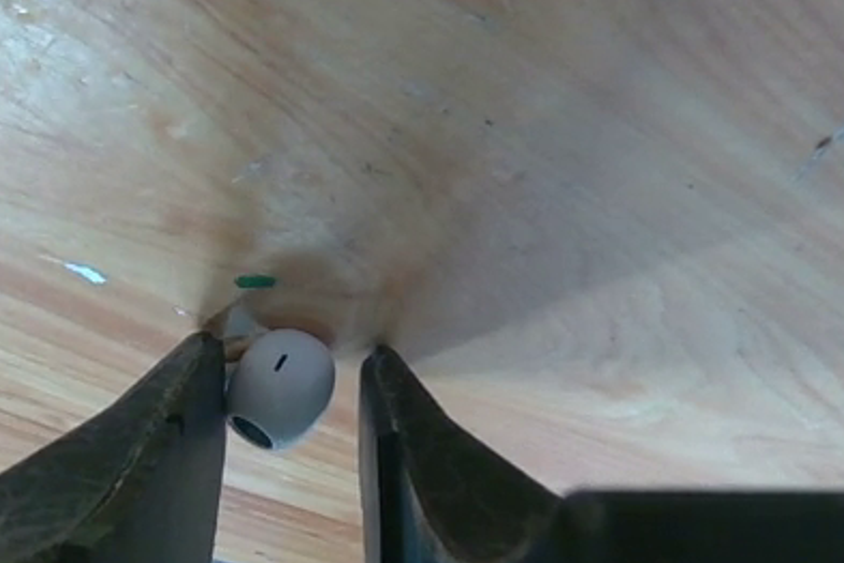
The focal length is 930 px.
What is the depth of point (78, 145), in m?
0.109
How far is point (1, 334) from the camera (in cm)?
15.7
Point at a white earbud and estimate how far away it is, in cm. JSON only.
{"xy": [280, 385], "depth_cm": 14.3}
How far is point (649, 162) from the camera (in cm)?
10.1
